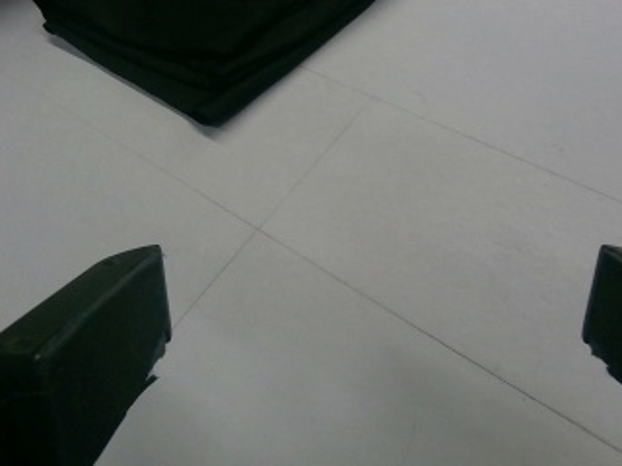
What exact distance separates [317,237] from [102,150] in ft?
0.409

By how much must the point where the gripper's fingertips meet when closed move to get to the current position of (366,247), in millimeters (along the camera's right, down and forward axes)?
(8, 0, 64)

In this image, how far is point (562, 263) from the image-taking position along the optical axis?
16.2 centimetres

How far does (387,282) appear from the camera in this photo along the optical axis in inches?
6.57

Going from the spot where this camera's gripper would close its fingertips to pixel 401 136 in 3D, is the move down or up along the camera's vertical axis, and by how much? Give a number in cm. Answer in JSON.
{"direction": "up", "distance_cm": 5.3}

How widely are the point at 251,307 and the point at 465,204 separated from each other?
10.0 cm

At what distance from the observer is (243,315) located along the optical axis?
0.167 metres

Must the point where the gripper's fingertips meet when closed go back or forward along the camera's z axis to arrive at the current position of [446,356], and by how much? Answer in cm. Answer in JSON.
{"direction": "forward", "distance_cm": 3.8}

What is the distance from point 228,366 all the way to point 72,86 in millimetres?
193

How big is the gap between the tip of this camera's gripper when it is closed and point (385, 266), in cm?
6.1

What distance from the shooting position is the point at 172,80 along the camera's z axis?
0.232 meters

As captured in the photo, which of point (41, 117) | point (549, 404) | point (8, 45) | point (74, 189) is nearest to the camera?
point (549, 404)

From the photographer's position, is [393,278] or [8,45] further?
[8,45]

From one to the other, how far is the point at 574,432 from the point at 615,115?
0.489 feet

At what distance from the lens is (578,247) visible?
16.4 cm

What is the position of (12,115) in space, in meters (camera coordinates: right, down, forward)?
(-0.166, -0.066, 0.244)

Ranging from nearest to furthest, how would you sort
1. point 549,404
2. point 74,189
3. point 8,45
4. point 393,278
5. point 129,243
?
point 549,404 → point 393,278 → point 129,243 → point 74,189 → point 8,45

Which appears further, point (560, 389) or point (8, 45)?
point (8, 45)

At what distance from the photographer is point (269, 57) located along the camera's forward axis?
0.737 feet

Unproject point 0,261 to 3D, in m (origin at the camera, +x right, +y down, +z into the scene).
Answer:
(-0.138, 0.013, 0.195)

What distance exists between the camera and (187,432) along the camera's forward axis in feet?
0.488

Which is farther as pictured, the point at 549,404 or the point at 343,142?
the point at 343,142

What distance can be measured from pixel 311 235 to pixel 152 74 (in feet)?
0.450

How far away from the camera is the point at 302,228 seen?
0.602 ft

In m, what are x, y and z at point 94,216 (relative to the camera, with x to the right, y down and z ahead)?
(-0.100, -0.008, 0.201)

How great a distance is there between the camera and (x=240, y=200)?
195 mm

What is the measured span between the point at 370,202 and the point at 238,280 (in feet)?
0.215
